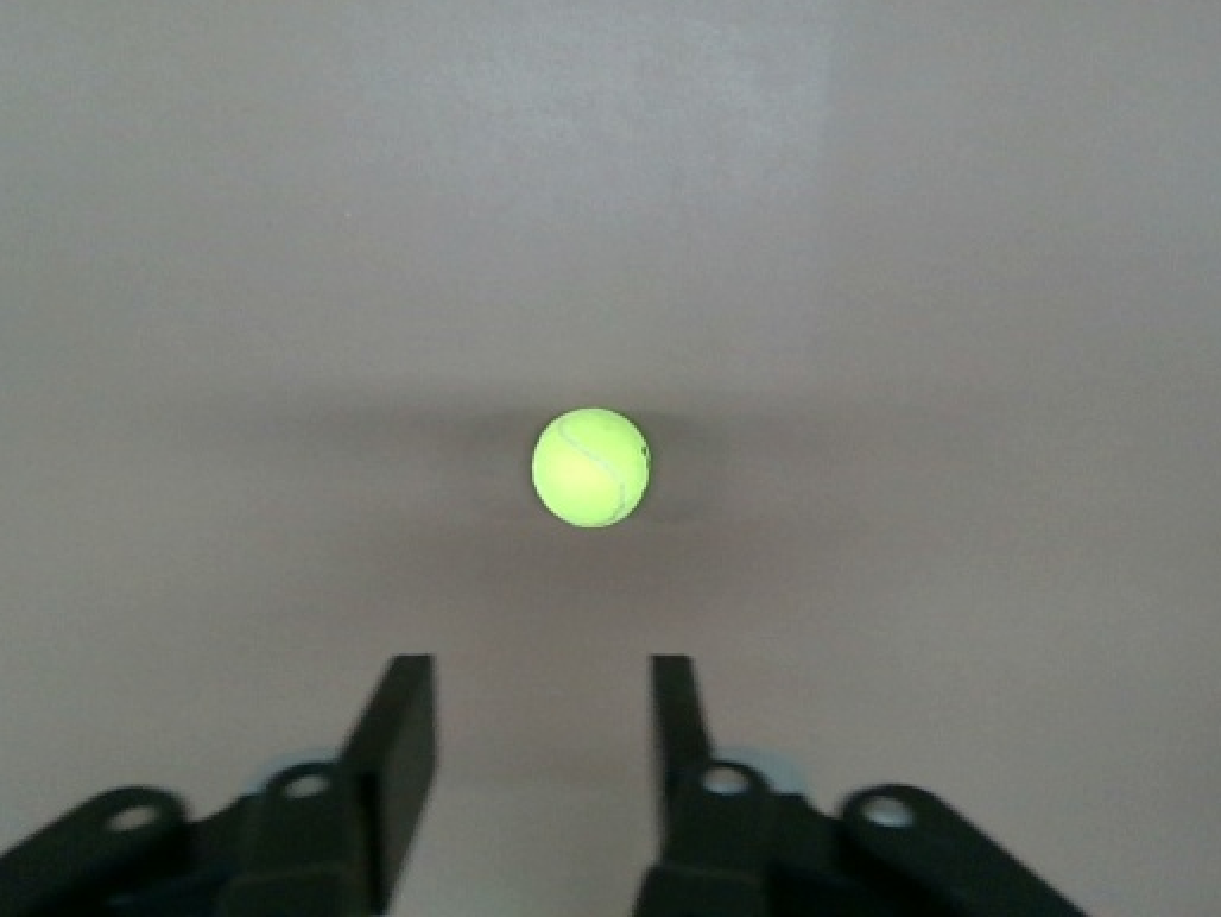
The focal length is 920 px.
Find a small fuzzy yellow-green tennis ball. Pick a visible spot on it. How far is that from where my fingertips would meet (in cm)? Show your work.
Where the fingertips would meet: pixel (538, 705), depth ≈ 16.4 cm
Small fuzzy yellow-green tennis ball: pixel (592, 464), depth ≈ 46.3 cm
Ahead = object depth − fingertip depth = 46.3 − 16.4 = 29.9 cm
Right of the fingertips ≈ 0.8 cm
Down from the fingertips ≈ -0.8 cm
Distance = √(ahead² + right² + down²) = √(29.9² + 0.8² + (-0.8)²) = 29.9 cm
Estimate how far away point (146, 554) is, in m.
0.562
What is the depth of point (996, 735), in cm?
57.5
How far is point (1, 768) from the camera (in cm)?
58.7
